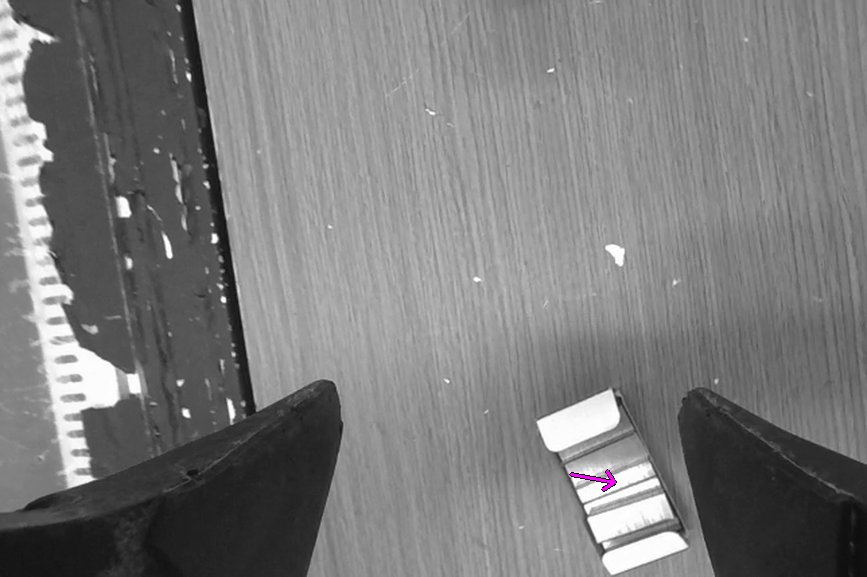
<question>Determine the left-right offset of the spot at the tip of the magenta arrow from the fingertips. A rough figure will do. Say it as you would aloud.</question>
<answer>right: forty-three millimetres</answer>
